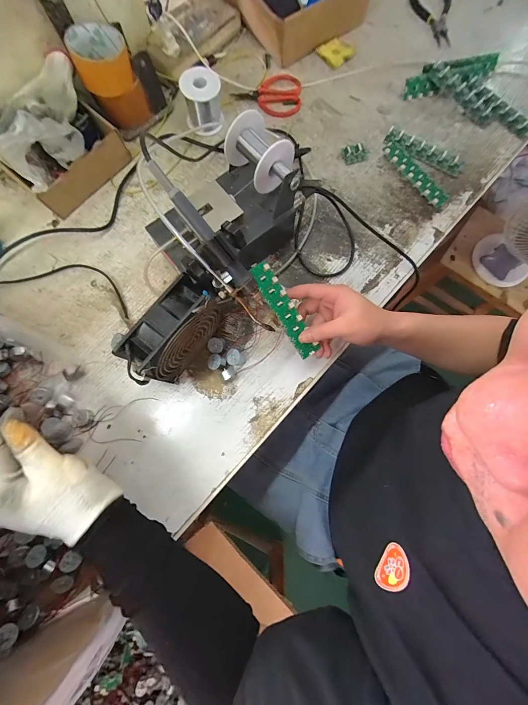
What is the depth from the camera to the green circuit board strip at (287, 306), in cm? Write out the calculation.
Edges: (254, 264), (313, 353)
Real size across the line of sight ≈ 14.0 cm
Size in the image = sqrt((313 - 254)^2 + (353 - 264)^2) = 107 px
Focal length ≈ 280 px
Distance = focal length * real size / size in the image = 280 * 14.0 / 107 = 36.6 cm
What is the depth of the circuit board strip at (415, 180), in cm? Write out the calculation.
Edges: (384, 144), (445, 205)
Real size across the line of sight ≈ 14.0 cm
Size in the image = sqrt((445 - 384)^2 + (205 - 144)^2) = 86 px
Distance = focal length * real size / size in the image = 280 * 14.0 / 86 = 45.6 cm
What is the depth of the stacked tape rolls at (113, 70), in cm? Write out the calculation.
Edges: (86, 22), (131, 130)
Real size across the line of sight ≈ 19.1 cm
Size in the image = sqrt((131 - 86)^2 + (130 - 22)^2) = 117 px
Distance = focal length * real size / size in the image = 280 * 19.1 / 117 = 45.7 cm
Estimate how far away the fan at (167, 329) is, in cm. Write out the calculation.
Edges: (215, 298), (137, 382)
Real size across the line of sight ≈ 14.8 cm
Size in the image = sqrt((215 - 137)^2 + (382 - 298)^2) = 115 px
Distance = focal length * real size / size in the image = 280 * 14.8 / 115 = 36.0 cm
